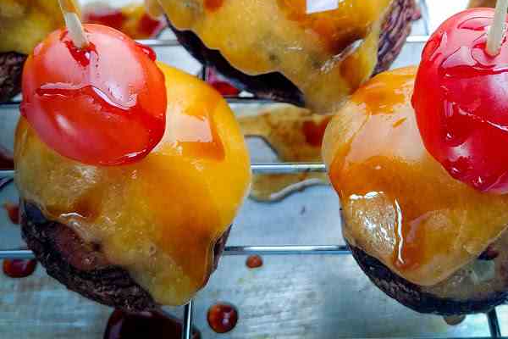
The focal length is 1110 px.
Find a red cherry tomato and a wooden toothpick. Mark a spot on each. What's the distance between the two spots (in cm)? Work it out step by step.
Red cherry tomato: pixel (483, 102), depth ≈ 16.1 cm
Wooden toothpick: pixel (499, 15), depth ≈ 15.6 cm
Gap across the image ≈ 1.2 cm
Depth gap = 16.1 - 15.6 = 0.5 cm
Total distance = √(gap across the image² + depth gap²) = √(1.2² + 0.5²) = 1.3 cm
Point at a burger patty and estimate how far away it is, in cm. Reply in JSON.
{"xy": [285, 86], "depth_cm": 20.2}
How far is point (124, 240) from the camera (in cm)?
17.7
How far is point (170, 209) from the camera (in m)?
0.177
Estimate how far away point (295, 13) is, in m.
0.191
